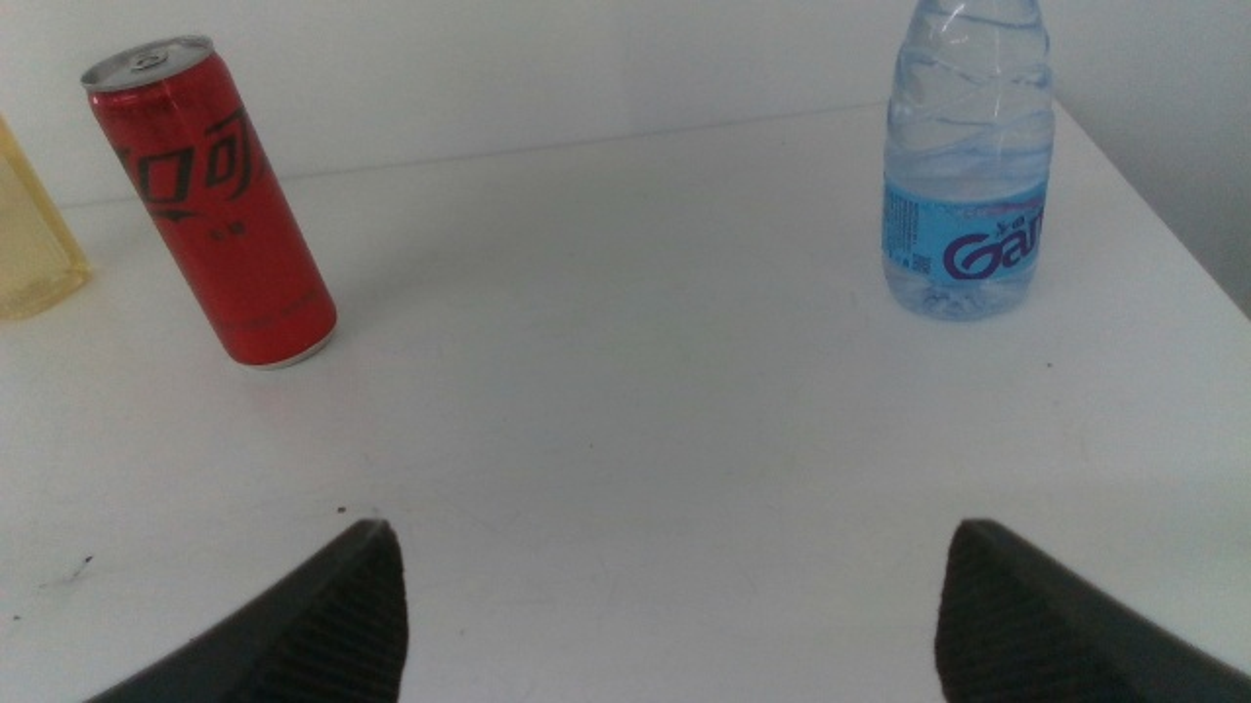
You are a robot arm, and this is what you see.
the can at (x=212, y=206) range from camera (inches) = 15
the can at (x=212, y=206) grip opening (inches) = 2
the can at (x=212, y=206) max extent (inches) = 6
